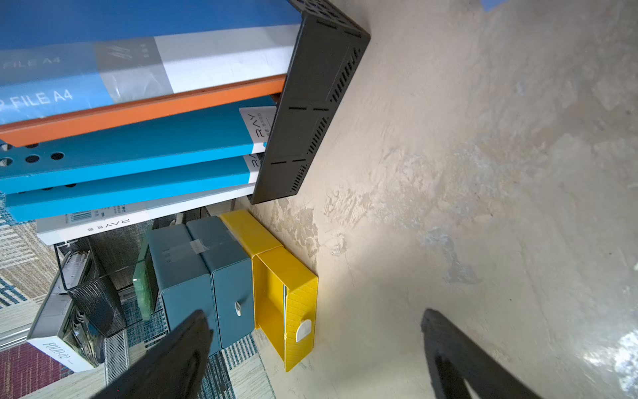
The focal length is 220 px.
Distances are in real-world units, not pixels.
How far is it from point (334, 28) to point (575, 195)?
0.226 metres

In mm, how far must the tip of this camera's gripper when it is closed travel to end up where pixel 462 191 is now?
181

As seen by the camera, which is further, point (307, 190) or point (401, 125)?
point (307, 190)

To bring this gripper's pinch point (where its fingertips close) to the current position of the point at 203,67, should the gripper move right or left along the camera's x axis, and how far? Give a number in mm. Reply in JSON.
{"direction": "left", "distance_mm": 96}

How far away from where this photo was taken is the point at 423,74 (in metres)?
0.212

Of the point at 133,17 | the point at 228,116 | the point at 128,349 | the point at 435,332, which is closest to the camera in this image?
the point at 435,332

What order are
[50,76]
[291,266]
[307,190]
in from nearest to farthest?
1. [50,76]
2. [307,190]
3. [291,266]

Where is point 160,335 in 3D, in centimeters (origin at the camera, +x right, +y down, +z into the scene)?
(-53.6, 44.9, 77.8)

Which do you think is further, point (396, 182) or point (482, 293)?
point (396, 182)

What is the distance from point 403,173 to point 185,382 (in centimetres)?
23.5

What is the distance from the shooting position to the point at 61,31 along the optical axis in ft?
0.574

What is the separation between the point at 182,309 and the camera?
14.93 inches

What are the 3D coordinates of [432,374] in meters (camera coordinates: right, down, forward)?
(0.047, 0.065, 0.089)

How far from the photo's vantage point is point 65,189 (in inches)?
8.29

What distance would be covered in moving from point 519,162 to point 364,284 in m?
0.224

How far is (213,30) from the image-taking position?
0.211 m

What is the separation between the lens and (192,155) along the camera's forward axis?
255 mm

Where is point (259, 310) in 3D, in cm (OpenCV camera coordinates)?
(-13.1, 24.7, 52.7)

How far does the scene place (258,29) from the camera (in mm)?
225

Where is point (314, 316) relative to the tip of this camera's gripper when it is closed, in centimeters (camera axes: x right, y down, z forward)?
(-0.1, 16.4, 33.8)

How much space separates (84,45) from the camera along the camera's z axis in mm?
172

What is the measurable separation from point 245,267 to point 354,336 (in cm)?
22.8

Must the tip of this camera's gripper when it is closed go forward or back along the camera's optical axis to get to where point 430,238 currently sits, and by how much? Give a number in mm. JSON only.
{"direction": "forward", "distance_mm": 140}

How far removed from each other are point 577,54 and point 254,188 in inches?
13.58

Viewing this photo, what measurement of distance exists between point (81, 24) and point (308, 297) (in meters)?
0.413

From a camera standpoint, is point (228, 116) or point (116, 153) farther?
point (228, 116)

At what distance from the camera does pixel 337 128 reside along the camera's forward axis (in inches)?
12.22
